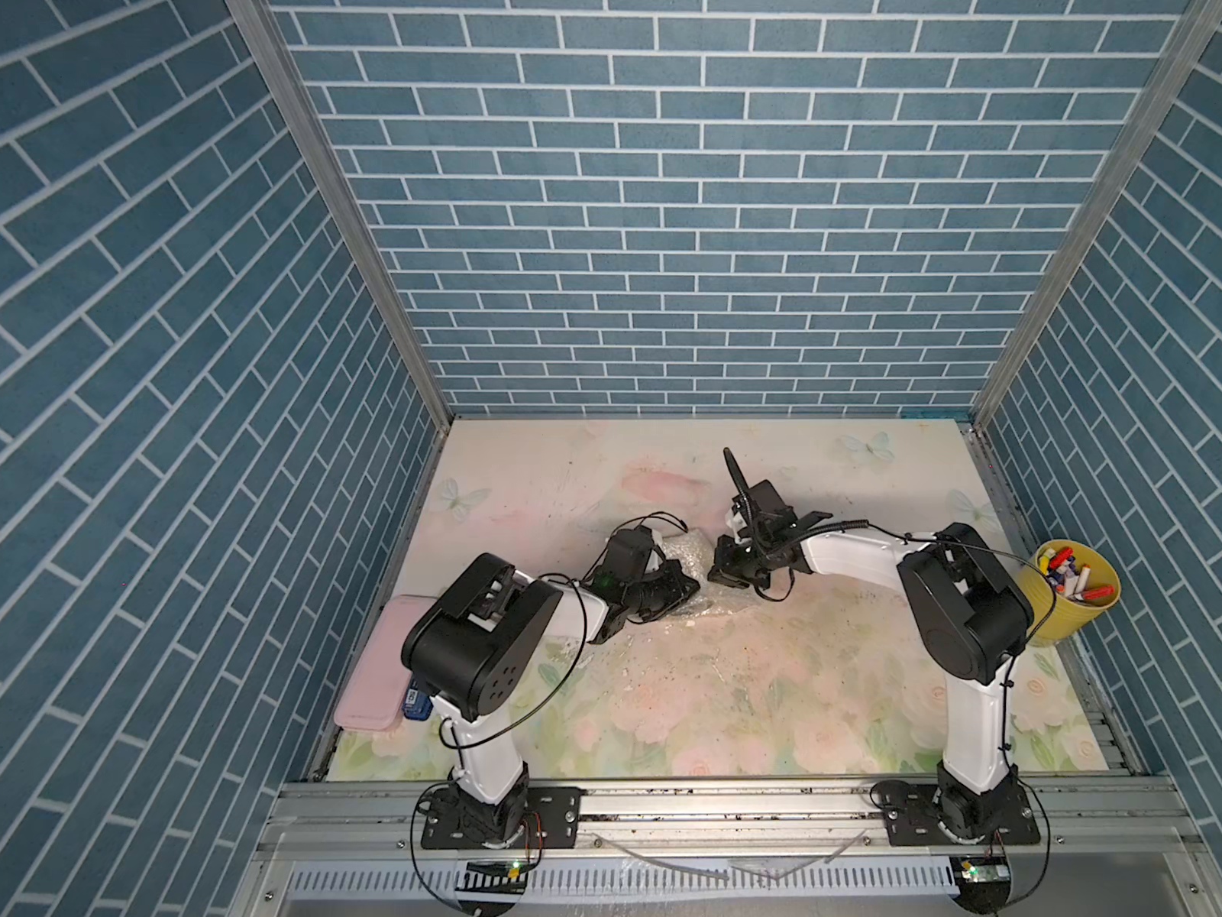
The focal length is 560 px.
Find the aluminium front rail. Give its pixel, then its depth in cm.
(305, 817), 76.1 cm
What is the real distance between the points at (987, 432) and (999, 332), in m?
0.258
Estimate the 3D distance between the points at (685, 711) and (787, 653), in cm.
18.5
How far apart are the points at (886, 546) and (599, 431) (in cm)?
75.0
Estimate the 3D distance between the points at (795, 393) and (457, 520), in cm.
73.5
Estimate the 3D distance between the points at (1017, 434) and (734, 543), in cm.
67.6
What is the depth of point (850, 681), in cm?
87.8
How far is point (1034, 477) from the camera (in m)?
1.090
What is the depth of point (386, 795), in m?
0.782
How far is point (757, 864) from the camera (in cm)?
71.7
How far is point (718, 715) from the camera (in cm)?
84.3
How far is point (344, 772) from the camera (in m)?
0.792
